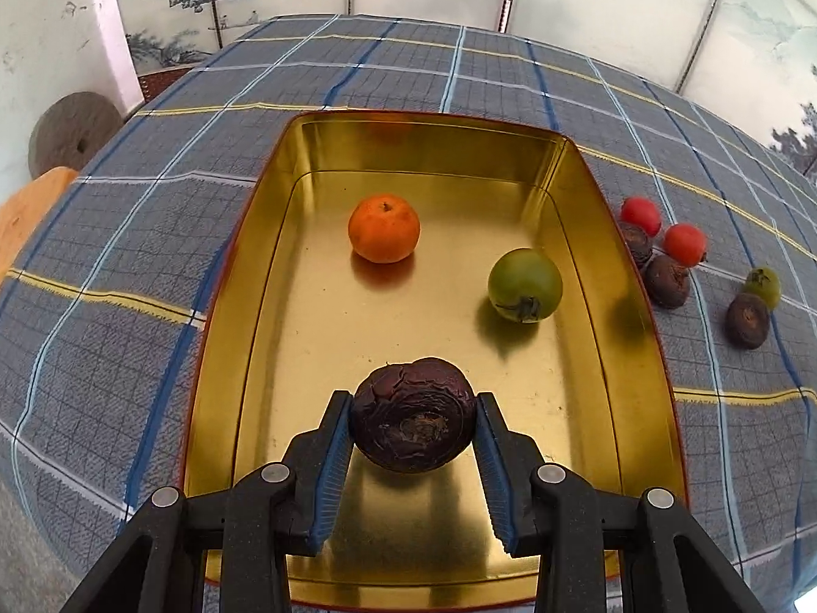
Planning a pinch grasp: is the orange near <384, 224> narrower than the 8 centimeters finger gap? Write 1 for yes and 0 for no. 1
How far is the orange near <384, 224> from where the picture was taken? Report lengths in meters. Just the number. 0.182
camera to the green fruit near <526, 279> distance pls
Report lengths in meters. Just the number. 0.165
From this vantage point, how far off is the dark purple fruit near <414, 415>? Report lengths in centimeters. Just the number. 10.3
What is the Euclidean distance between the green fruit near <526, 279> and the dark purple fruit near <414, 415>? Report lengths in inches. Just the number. 3.6
